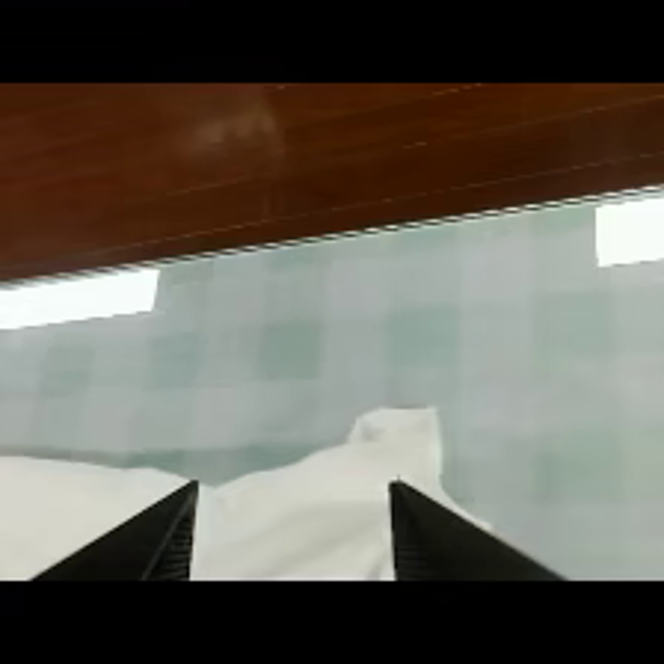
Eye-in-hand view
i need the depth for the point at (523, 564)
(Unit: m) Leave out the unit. 0.139
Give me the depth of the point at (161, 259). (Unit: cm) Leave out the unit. 46.8
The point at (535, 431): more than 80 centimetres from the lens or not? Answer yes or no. no
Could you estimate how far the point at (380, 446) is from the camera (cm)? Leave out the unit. 35.9
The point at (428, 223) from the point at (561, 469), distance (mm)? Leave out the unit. 168
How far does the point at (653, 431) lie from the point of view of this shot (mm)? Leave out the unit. 319
